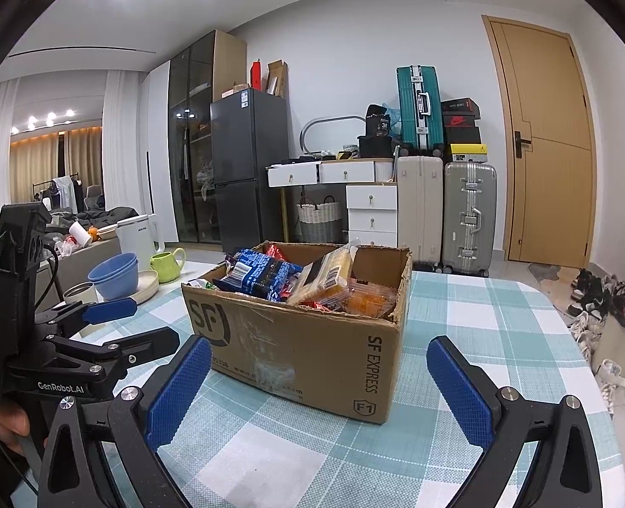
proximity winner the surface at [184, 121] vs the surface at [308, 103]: The surface at [308, 103].
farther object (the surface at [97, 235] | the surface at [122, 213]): The surface at [122, 213].
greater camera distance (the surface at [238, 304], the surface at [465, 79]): The surface at [465, 79].
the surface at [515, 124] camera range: 1.5 m.
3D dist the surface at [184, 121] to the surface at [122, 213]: 2.0 m.
